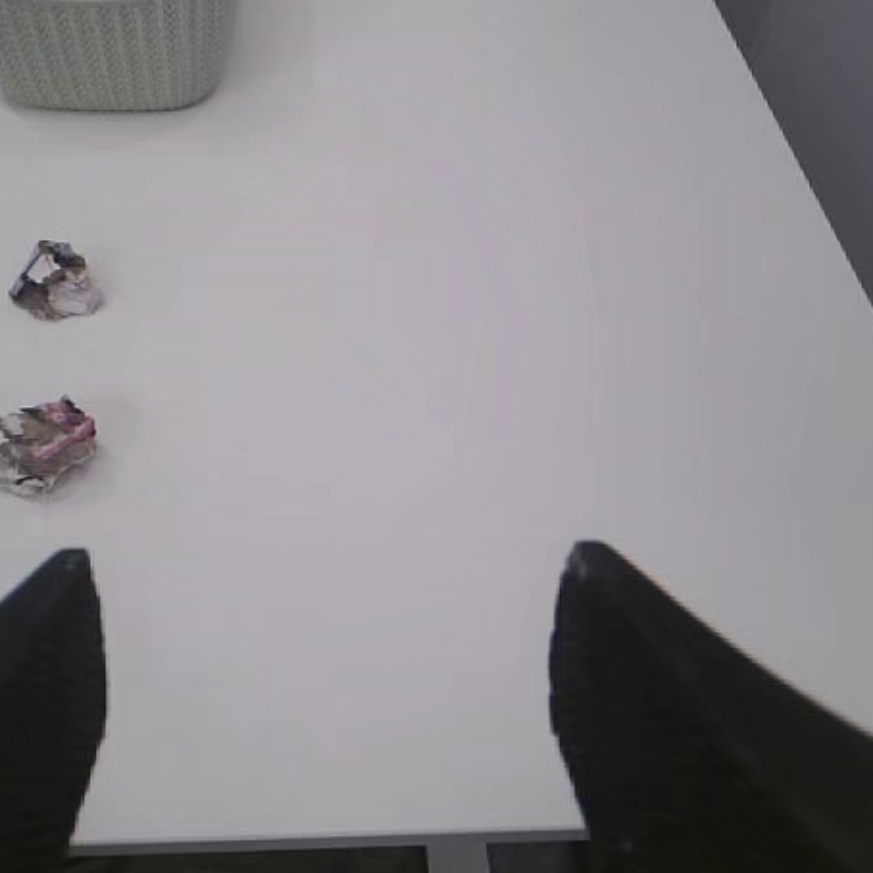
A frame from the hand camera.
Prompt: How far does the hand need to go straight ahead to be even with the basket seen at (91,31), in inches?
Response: 15.9 inches.

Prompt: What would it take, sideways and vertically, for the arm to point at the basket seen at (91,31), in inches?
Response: 4.3 inches left, 1.3 inches up.

